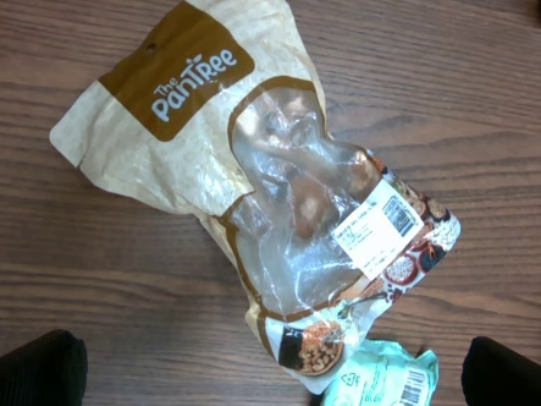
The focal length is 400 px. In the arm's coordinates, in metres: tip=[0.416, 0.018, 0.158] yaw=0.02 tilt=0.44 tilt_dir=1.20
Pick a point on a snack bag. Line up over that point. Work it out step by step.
Snack bag: at (192, 132)
Spot straight below the gripper: (227, 260)
Error right in the picture ≈ -0.020 m
Error up in the picture ≈ 0.068 m
Picture right, in the arm's axes = (cos(yaw), sin(yaw)) = (cos(0.02), sin(0.02)) = (1.000, 0.020)
Picture up, in the arm's axes = (-sin(yaw), cos(yaw)) = (-0.020, 1.000)
Move = error right · picture right + error up · picture up = -0.020 · (1.000, 0.020) + 0.068 · (-0.020, 1.000) = (-0.021, 0.068) m
New position = tip + move = (0.416, 0.018) + (-0.021, 0.068) = (0.395, 0.086) m
Distance to move = √((-0.021)² + 0.068²) = 0.071 m
Lined up already (within 0.02 m)? 0.071 ≥ 0.02, so no
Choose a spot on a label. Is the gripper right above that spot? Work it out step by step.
Label: at (380, 229)
Spot straight below the gripper: (227, 260)
Error right in the picture ≈ 0.088 m
Error up in the picture ≈ 0.018 m
Picture right, in the arm's axes = (cos(yaw), sin(yaw)) = (cos(0.02), sin(0.02)) = (1.000, 0.020)
Picture up, in the arm's axes = (-sin(yaw), cos(yaw)) = (-0.020, 1.000)
Move = error right · picture right + error up · picture up = 0.088 · (1.000, 0.020) + 0.018 · (-0.020, 1.000) = (0.088, 0.020) m
New position = tip + move = (0.416, 0.018) + (0.088, 0.020) = (0.504, 0.038) m
Distance to move = √(0.088² + 0.020²) = 0.090 m
Lined up (within 0.02 m)? 0.090 ≥ 0.02, so no
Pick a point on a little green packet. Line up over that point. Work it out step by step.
Little green packet: at (376, 398)
Spot straight below the gripper: (227, 260)
Error right in the picture ≈ 0.098 m
Error up in the picture ≈ -0.093 m
Picture right, in the arm's axes = (cos(yaw), sin(yaw)) = (cos(0.02), sin(0.02)) = (1.000, 0.020)
Picture up, in the arm's axes = (-sin(yaw), cos(yaw)) = (-0.020, 1.000)
Move = error right · picture right + error up · picture up = 0.098 · (1.000, 0.020) + (-0.093) · (-0.020, 1.000) = (0.100, -0.091) m
New position = tip + move = (0.416, 0.018) + (0.100, -0.091) = (0.516, -0.073) m
Distance to move = √(0.100² + (-0.091)²) = 0.135 m
Lined up already (within 0.02 m)? 0.135 ≥ 0.02, so no
